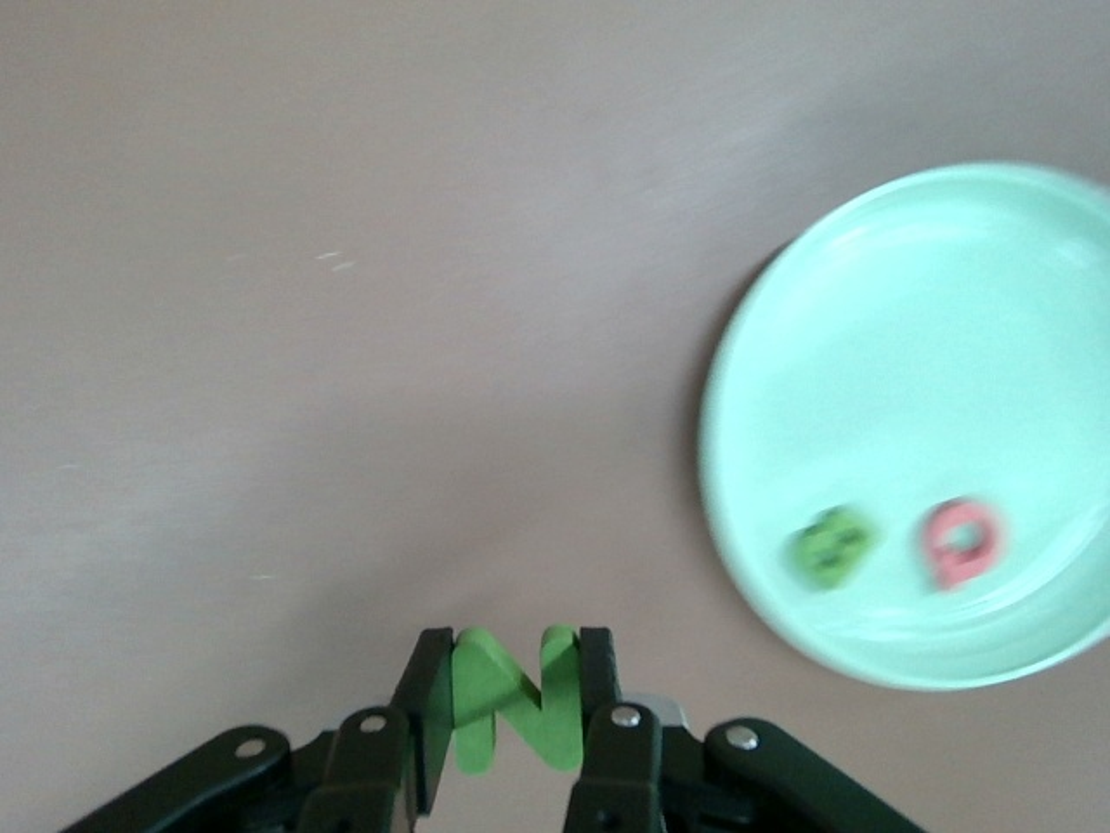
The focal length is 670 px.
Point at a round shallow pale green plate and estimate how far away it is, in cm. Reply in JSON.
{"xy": [911, 363], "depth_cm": 27.0}
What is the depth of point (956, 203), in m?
0.25
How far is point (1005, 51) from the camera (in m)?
0.26
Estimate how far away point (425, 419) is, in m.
0.27
